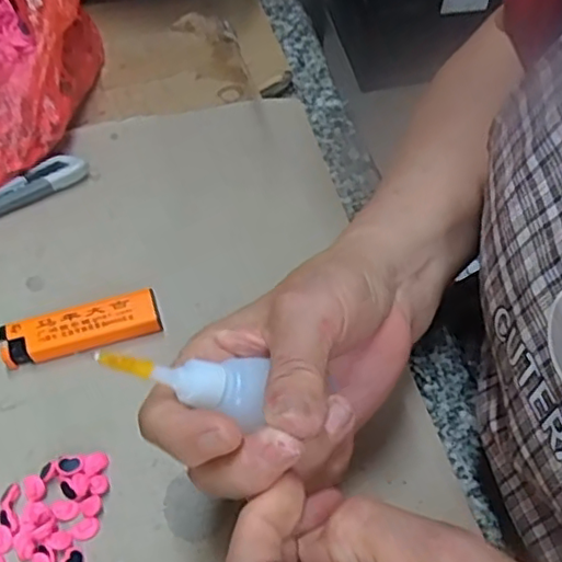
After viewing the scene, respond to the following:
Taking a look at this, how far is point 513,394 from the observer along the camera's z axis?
24.2cm

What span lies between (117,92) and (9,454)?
0.258m

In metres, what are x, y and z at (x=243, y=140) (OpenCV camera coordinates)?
(-0.022, -0.083, 0.434)

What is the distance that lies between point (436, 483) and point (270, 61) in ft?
1.073

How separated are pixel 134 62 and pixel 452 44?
1.311 meters

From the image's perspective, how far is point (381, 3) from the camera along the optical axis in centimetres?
154.4

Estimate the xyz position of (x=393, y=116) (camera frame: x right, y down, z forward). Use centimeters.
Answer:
(28.2, -38.3, 169.0)

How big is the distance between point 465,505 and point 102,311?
0.207 m

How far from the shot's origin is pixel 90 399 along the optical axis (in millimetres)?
326

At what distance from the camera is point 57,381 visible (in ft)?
1.097

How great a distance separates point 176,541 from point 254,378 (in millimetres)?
104

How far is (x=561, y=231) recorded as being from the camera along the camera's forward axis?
0.230 metres

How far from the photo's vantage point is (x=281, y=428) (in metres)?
0.193

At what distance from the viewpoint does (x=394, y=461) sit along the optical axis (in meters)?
0.303

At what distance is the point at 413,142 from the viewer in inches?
14.01

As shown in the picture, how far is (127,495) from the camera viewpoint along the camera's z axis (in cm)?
29.5

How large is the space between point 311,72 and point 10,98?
203mm

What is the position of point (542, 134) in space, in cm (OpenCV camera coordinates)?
(9.6, -5.1, 24.8)
